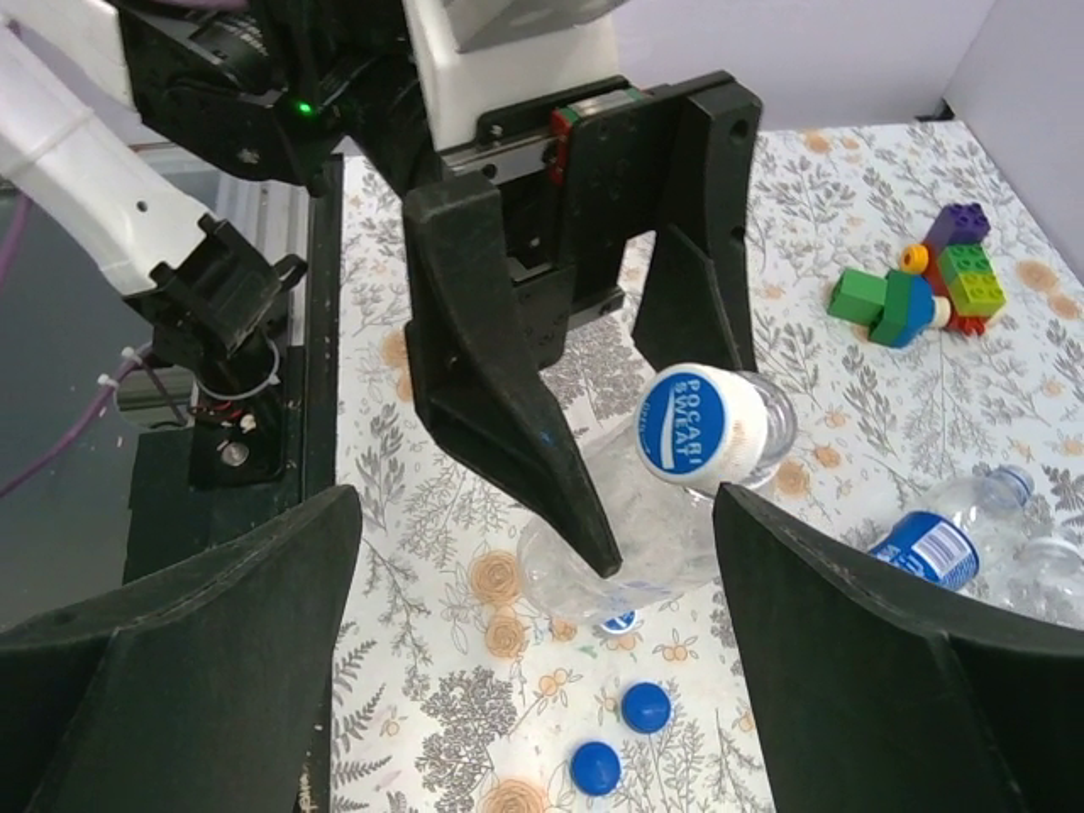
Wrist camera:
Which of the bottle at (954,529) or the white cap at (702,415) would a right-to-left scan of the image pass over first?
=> The bottle.
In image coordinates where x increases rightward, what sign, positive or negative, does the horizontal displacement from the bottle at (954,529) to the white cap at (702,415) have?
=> Negative.
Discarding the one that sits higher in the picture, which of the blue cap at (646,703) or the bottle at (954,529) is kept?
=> The blue cap.
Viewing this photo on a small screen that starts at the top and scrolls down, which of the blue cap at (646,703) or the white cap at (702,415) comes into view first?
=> The white cap.
